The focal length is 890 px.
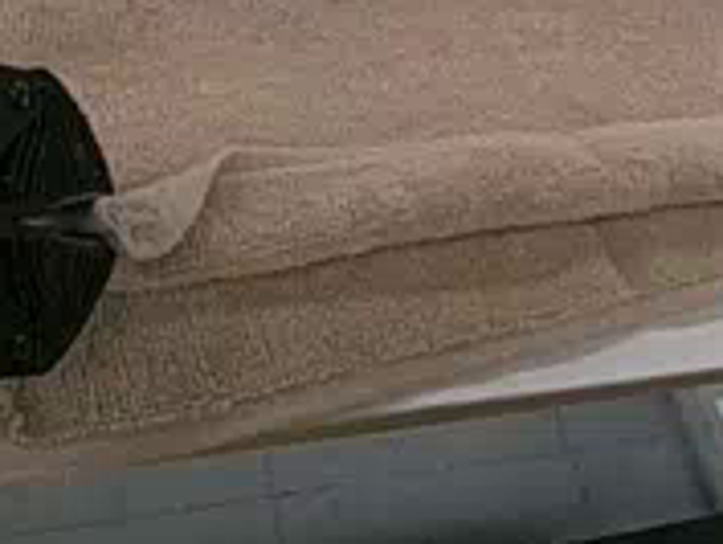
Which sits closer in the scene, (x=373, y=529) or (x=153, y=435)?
(x=153, y=435)

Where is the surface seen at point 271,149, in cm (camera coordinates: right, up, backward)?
(-2.6, 3.7, -26.3)

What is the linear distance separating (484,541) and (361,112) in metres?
0.900

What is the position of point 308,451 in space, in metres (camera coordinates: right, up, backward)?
(-0.063, -0.216, -1.090)

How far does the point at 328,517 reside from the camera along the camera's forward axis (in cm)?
105.7

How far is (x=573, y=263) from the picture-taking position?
280 millimetres

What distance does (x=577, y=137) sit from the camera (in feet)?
0.952

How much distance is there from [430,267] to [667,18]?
6.82 inches

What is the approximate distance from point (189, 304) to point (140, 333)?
1.5cm

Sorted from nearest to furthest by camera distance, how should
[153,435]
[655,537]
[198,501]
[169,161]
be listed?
[153,435] → [169,161] → [655,537] → [198,501]

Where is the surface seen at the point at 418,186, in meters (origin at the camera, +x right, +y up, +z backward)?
(0.017, 0.025, -0.258)

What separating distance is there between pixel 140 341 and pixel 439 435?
3.115ft

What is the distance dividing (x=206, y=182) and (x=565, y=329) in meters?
0.115

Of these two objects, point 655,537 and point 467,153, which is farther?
point 655,537

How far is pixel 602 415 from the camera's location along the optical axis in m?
1.224

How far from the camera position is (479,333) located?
257 millimetres

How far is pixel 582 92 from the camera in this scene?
1.046 ft

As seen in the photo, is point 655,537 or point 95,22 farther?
point 655,537

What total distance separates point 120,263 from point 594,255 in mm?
147

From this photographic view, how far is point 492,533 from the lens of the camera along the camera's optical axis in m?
1.098

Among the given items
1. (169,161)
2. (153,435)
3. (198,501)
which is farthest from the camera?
(198,501)

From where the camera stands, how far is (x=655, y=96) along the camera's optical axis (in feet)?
1.080

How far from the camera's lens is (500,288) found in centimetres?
26.6
